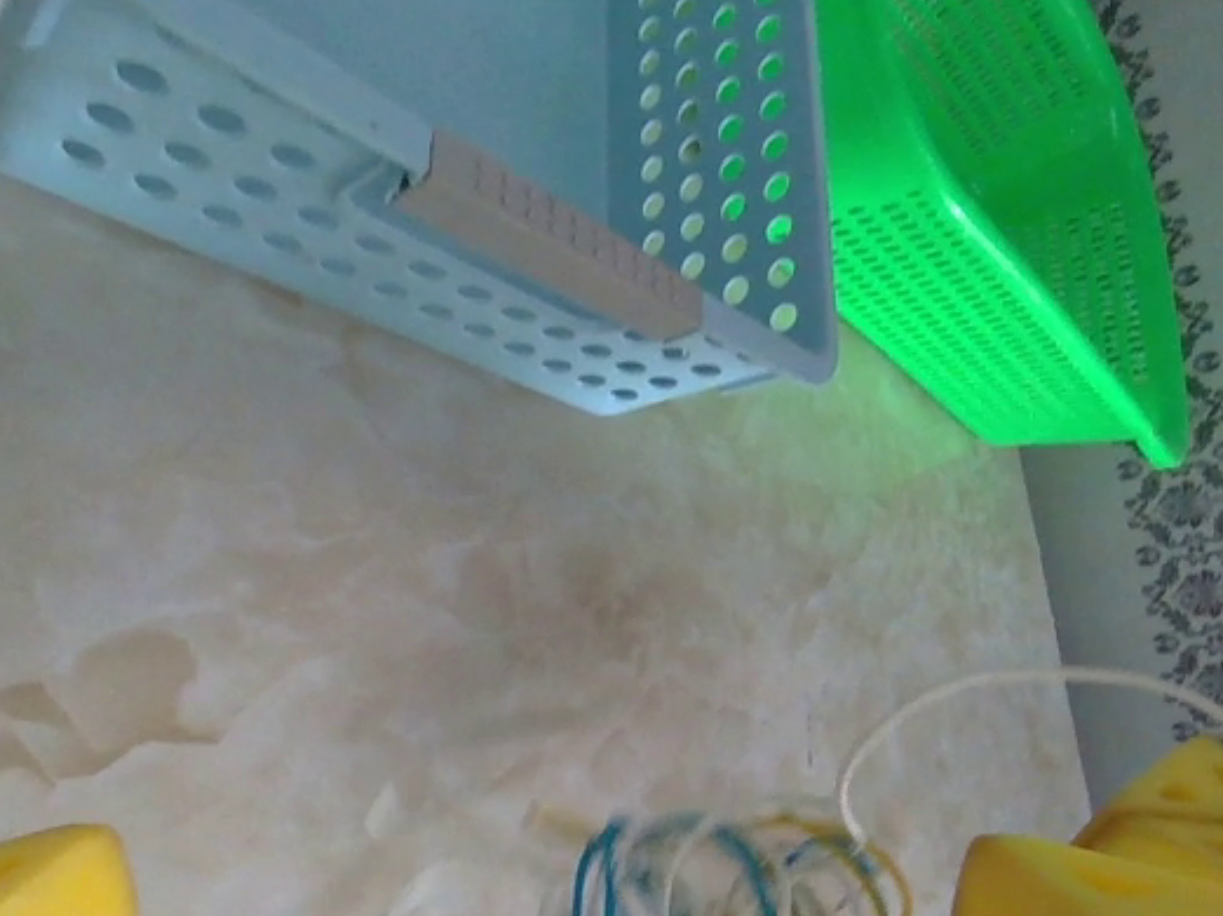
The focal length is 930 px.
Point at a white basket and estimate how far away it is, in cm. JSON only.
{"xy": [252, 116], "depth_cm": 16.3}
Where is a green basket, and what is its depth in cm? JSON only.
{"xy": [991, 315], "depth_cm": 40.2}
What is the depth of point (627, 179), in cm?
32.6
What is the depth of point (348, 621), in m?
0.231
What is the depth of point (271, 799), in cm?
20.9
